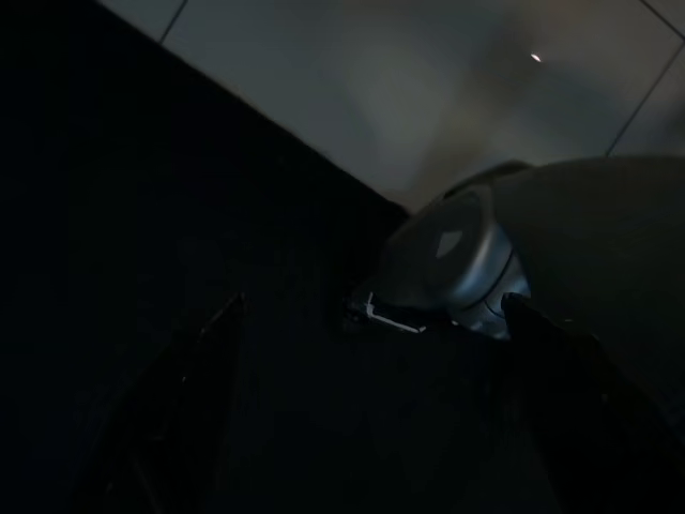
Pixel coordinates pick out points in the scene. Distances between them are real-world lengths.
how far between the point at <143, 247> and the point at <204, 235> 0.072m
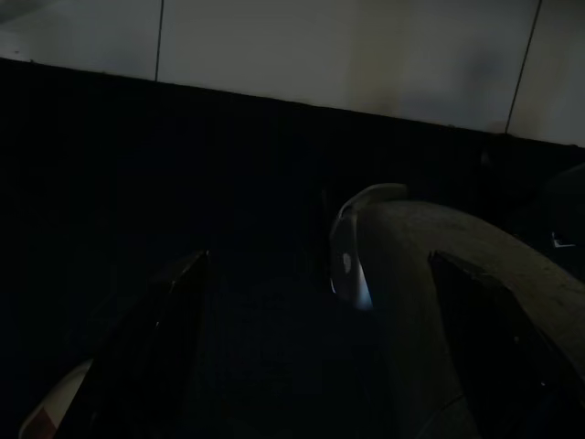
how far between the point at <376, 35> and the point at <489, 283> 0.585m
